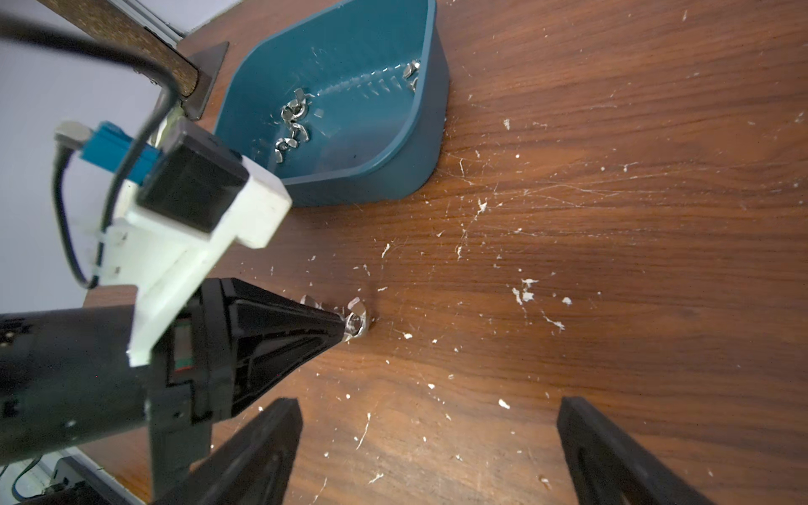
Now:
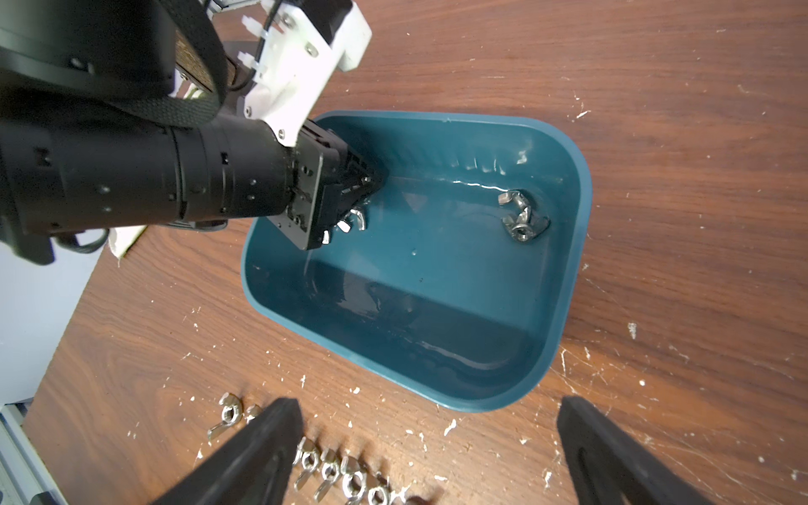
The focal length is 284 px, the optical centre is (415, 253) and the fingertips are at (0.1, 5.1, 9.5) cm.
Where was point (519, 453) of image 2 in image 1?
[437, 243]
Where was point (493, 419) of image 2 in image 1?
[416, 229]
